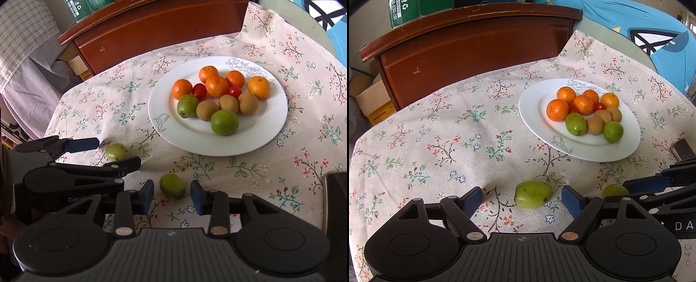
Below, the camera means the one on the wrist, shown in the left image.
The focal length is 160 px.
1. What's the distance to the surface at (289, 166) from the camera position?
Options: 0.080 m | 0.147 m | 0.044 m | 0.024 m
0.147 m
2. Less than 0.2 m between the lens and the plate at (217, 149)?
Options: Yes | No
Yes
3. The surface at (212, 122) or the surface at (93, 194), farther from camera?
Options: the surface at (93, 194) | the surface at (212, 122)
the surface at (212, 122)
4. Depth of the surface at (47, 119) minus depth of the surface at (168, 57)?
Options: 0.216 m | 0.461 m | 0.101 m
0.216 m
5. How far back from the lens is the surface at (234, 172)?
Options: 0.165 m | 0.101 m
0.165 m
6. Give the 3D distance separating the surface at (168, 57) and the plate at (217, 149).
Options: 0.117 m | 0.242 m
0.242 m
